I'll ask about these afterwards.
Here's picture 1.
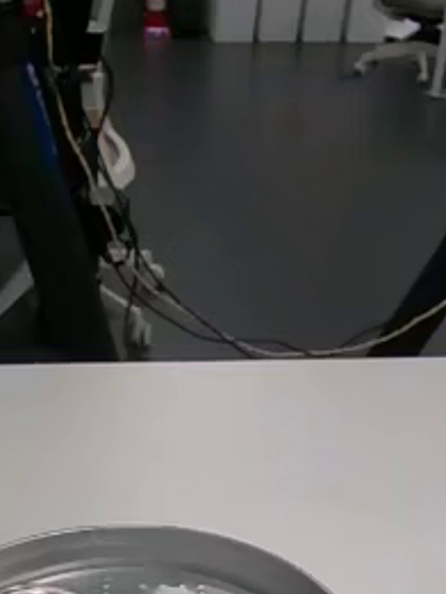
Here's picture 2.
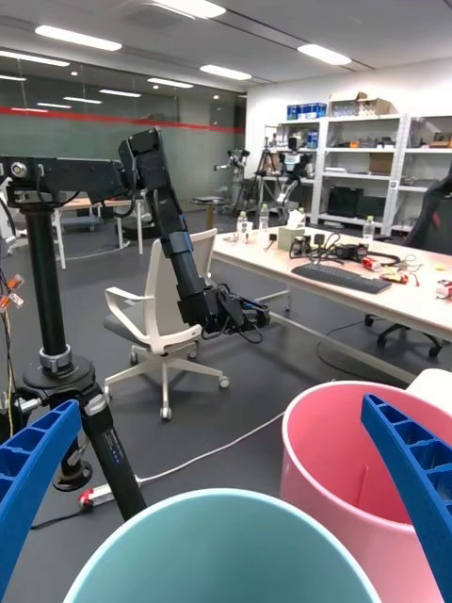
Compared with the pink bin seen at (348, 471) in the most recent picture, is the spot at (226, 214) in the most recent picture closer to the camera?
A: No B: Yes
A

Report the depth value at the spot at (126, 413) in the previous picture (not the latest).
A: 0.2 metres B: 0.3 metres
B

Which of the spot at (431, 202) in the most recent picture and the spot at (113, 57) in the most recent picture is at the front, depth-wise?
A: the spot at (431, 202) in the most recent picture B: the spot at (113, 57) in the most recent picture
A

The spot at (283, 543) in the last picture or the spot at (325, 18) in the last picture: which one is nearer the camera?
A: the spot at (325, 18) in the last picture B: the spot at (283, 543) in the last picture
B

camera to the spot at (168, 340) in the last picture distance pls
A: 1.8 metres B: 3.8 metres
A

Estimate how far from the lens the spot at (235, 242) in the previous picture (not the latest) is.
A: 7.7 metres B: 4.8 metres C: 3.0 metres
C

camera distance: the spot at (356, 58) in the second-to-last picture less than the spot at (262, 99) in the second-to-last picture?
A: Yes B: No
B

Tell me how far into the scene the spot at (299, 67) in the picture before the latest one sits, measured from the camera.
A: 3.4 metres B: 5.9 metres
B

